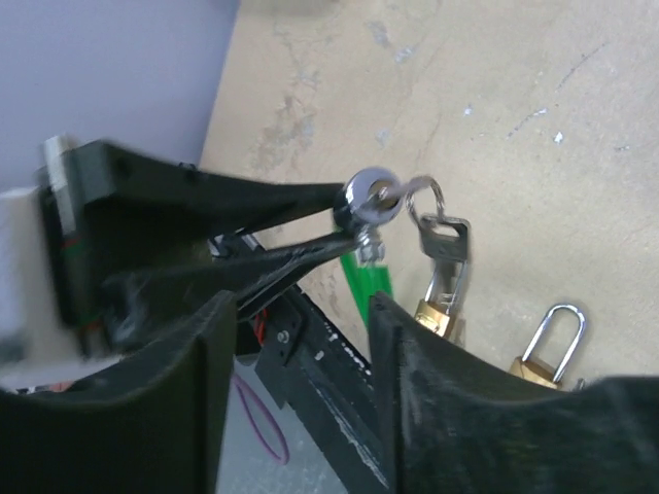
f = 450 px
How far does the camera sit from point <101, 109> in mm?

603

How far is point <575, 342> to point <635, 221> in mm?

77

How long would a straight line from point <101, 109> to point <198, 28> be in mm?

175

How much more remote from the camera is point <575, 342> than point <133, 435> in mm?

215

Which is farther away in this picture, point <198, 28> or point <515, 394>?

point <198, 28>

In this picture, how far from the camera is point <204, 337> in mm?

99

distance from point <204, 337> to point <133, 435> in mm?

42

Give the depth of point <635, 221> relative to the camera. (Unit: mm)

254

